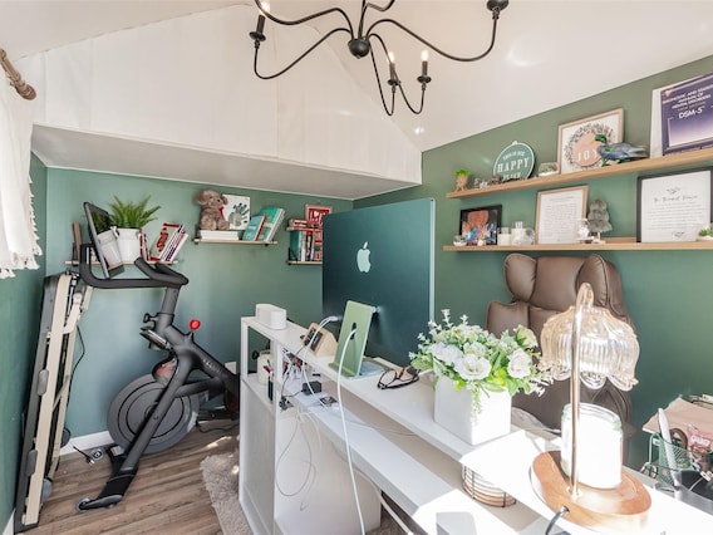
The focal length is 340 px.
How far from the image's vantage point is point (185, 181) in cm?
279

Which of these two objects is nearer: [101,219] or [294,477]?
[294,477]

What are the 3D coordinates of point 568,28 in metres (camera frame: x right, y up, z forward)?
(0.98, 1.11, 1.57)

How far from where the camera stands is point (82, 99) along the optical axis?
170 centimetres

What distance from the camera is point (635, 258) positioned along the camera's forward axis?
1646mm

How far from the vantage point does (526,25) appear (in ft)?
5.40

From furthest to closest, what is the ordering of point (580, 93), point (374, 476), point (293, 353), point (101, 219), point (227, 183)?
point (227, 183)
point (101, 219)
point (580, 93)
point (293, 353)
point (374, 476)

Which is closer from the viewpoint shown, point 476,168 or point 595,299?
point 595,299

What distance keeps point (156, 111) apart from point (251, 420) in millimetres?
1740

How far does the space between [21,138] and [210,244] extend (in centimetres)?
155

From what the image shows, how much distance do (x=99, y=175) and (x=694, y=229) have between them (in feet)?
11.5

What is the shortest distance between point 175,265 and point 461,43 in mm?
2522

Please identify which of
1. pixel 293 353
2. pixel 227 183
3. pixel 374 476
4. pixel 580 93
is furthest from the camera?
pixel 227 183

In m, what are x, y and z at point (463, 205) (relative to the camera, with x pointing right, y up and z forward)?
(0.78, 0.45, 2.49)

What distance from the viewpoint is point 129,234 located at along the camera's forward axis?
228cm

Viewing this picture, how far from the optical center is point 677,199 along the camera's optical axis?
149cm

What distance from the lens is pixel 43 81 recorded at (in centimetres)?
161

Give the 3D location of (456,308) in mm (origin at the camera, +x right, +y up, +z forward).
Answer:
(753, -309, 2573)

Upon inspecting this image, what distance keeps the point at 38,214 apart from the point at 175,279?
36.5 inches

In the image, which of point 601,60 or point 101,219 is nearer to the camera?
point 601,60

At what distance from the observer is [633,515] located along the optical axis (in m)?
0.55

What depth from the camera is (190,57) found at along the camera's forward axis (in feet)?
6.41

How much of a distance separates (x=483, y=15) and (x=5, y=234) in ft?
6.98
